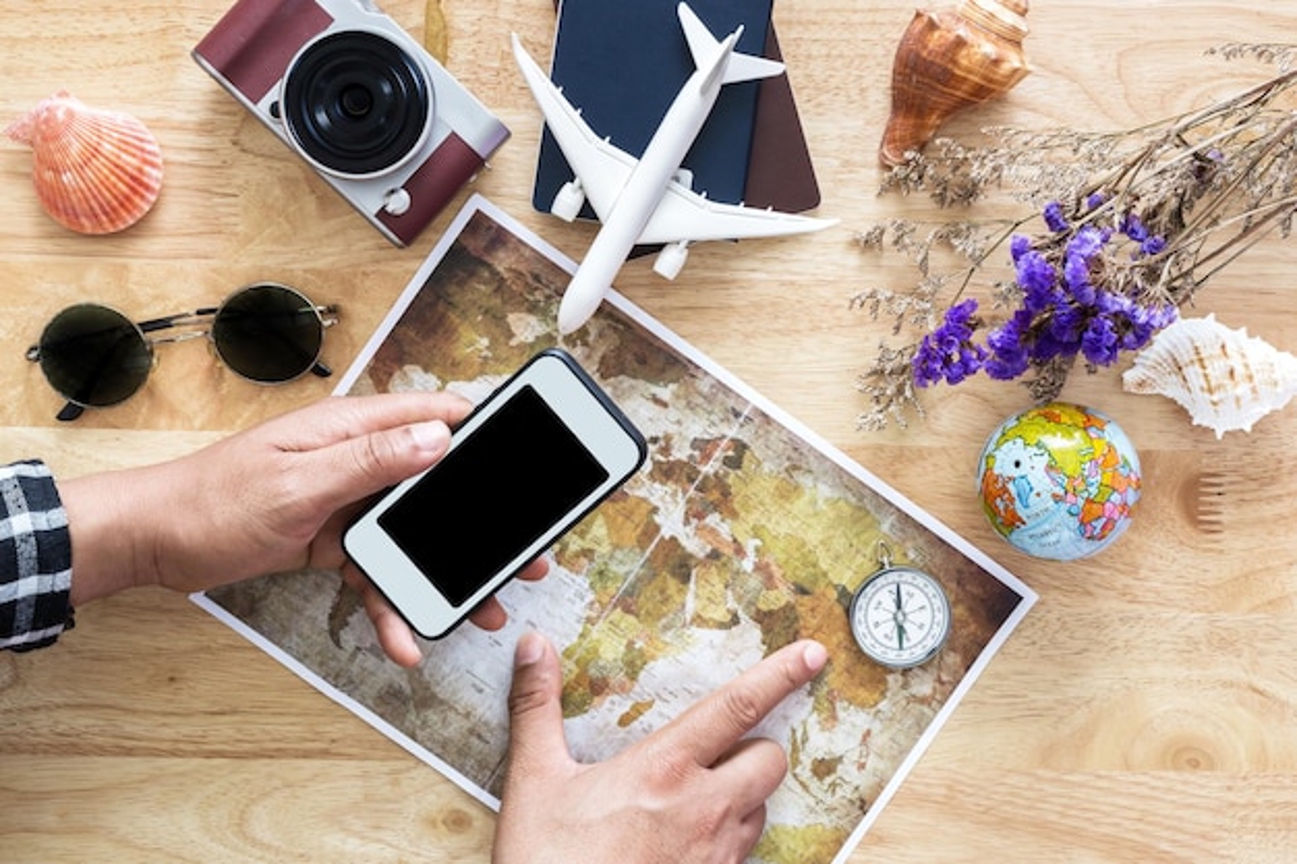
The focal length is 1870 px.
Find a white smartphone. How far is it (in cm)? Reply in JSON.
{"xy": [496, 494], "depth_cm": 77.5}
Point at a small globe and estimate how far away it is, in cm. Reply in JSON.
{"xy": [1059, 481], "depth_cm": 77.2}
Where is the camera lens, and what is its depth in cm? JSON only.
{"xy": [357, 102], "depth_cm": 78.3}
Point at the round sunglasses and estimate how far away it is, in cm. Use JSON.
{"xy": [127, 353], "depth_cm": 81.5}
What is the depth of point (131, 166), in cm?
79.9
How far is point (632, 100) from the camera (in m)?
0.80
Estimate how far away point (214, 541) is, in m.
0.77
